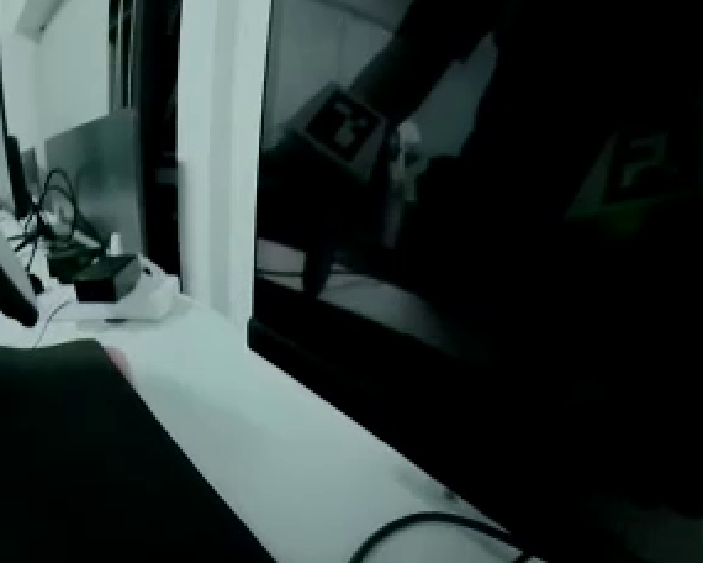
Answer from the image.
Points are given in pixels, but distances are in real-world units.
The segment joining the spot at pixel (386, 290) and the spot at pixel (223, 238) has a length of 20 in.
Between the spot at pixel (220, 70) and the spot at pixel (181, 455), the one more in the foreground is the spot at pixel (181, 455).
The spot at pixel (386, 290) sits 5 in from the camera.
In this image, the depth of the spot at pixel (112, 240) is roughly 24 in.
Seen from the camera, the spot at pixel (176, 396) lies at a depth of 12 in.
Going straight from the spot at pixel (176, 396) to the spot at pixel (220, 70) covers 17 in.
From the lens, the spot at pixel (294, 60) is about 5 in away.
